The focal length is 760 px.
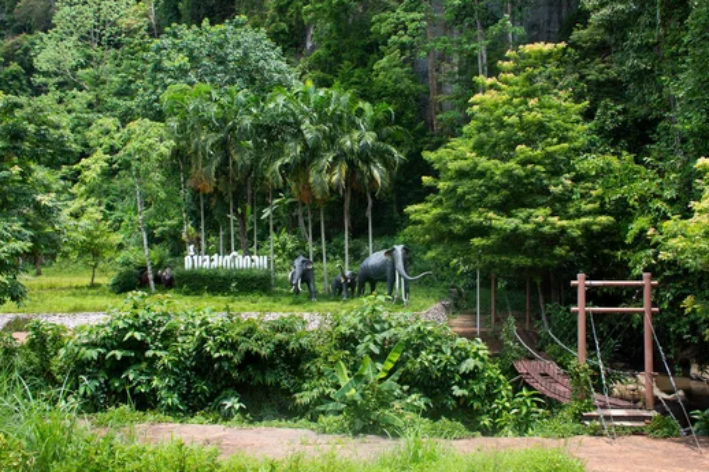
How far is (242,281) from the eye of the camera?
2460 cm

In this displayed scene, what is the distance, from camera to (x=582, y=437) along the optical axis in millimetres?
9693

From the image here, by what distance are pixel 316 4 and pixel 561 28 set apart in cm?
1025

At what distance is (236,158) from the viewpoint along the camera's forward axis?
25437 millimetres

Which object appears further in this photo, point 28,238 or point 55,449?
point 28,238

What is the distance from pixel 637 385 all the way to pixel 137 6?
38.3m

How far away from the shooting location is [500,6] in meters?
26.9

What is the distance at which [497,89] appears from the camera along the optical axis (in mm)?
20013

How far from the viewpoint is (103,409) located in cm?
1031

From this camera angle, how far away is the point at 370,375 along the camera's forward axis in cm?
921

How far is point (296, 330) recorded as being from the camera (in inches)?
437

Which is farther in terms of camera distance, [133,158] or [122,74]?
[122,74]

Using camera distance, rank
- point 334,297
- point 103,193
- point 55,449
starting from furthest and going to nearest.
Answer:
point 103,193
point 334,297
point 55,449

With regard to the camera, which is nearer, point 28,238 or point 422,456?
point 422,456

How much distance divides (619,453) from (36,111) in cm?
1113

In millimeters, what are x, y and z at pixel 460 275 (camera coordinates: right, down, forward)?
(3276, 1225, 23518)

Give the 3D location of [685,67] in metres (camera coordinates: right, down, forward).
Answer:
(6.75, -3.44, 15.44)

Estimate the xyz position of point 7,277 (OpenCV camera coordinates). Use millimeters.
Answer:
(-5590, 661, 12379)

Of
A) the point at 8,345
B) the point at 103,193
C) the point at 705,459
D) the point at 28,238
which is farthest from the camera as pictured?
the point at 103,193

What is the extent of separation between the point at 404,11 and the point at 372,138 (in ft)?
22.0

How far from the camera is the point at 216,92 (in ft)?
89.1

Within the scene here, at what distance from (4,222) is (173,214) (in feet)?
68.9

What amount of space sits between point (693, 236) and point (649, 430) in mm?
2750
